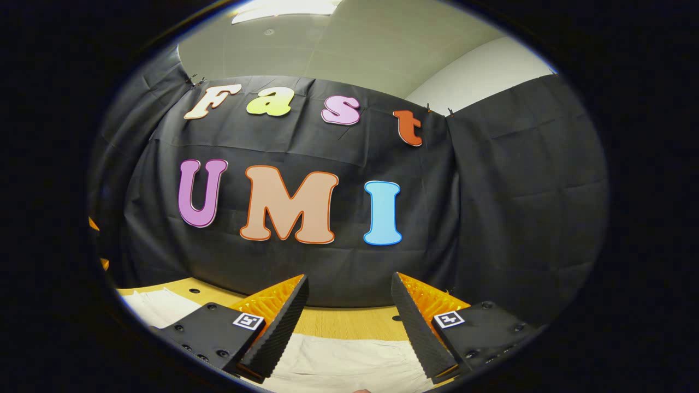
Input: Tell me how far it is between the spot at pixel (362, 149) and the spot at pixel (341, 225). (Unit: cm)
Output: 36.7 centimeters
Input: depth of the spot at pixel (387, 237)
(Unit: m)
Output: 0.681 meters
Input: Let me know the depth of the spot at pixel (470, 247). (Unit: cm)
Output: 76.3 centimeters
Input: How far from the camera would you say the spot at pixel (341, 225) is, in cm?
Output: 64.3 centimeters
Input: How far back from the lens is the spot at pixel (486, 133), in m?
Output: 0.773 meters
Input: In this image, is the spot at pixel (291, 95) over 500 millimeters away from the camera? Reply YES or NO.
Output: YES
